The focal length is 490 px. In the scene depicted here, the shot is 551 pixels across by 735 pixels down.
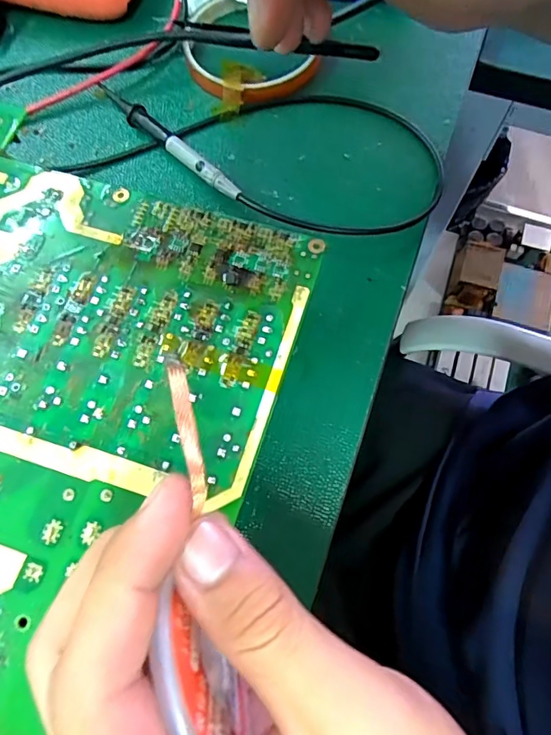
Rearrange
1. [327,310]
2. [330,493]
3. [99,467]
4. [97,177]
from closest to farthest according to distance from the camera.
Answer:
[99,467] < [330,493] < [327,310] < [97,177]

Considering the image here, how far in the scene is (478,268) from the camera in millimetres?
844

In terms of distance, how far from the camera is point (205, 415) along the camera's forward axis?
0.191m

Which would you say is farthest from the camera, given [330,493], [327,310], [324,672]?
[327,310]

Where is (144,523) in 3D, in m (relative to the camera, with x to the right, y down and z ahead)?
(-0.027, 0.033, 0.102)

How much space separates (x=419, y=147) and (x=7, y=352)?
23.7cm

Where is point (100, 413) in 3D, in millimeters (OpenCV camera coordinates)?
(-70, 18, 193)

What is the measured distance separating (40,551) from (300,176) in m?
0.220

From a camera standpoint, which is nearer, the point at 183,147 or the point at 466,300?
the point at 183,147

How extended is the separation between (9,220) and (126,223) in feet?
0.182

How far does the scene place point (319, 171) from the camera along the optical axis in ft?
0.882

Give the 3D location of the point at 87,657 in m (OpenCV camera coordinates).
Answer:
(-0.035, 0.053, 0.089)

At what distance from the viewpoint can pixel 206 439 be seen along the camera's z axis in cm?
18.9

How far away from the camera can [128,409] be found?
0.634 ft

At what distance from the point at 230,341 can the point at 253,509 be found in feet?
0.246

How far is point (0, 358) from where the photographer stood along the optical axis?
0.202 metres

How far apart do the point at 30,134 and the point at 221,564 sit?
28.3 cm

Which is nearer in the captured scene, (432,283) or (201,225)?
(201,225)

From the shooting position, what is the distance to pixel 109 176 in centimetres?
27.4

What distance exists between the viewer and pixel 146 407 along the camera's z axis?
0.193 metres

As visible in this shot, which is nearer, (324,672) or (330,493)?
(324,672)

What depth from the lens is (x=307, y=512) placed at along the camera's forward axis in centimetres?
21.3

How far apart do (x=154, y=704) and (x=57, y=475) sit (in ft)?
0.365
